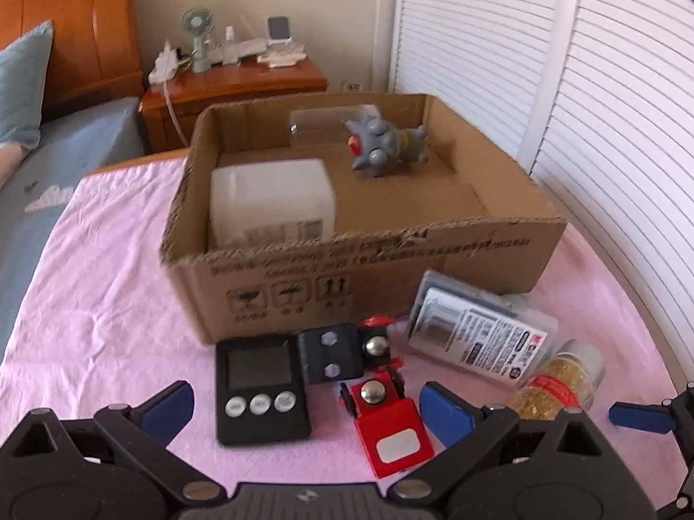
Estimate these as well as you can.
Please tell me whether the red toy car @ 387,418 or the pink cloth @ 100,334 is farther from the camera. The pink cloth.
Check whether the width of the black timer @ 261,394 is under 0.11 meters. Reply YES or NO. YES.
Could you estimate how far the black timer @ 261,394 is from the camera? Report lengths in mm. 199 millimeters.
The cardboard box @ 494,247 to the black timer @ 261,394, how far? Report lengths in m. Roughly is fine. 0.16 meters.
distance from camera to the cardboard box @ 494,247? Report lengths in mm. 195 millimeters.
